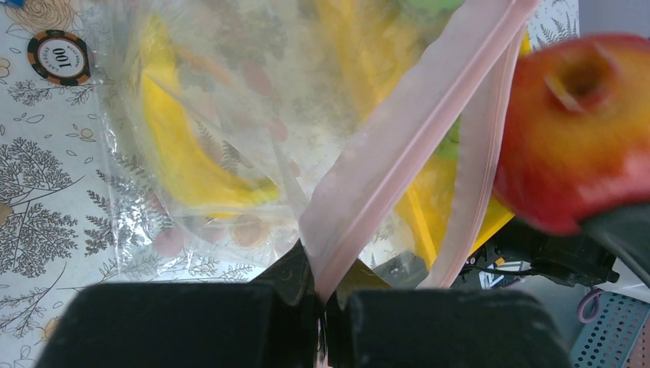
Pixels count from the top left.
does pixel (588, 132) sit closer to the lens than the loose poker chip @ (60, 57) does

Yes

does pixel (215, 277) sit closer to the lens than pixel (369, 219) does

No

does the banana @ (172, 150) sit closer to the lens than pixel (277, 241) does

Yes

How far does pixel (11, 137) lie from the point of view of this shot? (Unit: centimeters) Roughly is fine. Leave out the unit.

24

